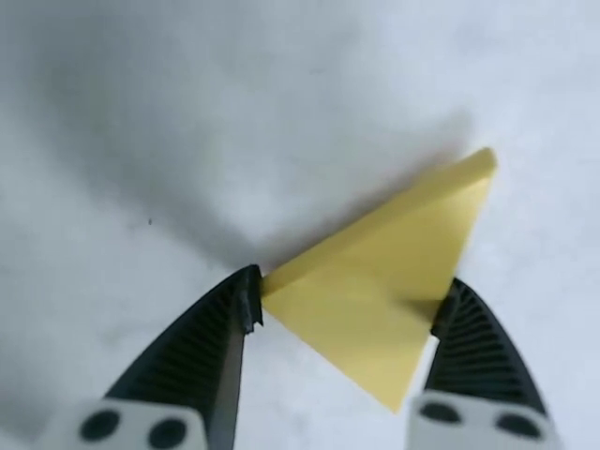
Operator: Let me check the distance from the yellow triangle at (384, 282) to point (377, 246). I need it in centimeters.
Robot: 1.3 centimeters
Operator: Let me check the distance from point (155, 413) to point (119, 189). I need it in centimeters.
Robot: 6.8 centimeters
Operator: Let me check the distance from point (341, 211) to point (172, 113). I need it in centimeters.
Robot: 5.0 centimeters
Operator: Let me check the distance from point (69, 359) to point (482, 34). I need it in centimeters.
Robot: 18.5 centimeters
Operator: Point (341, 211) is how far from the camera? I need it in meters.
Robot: 0.117 meters
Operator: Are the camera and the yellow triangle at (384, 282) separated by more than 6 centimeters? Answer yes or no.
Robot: yes
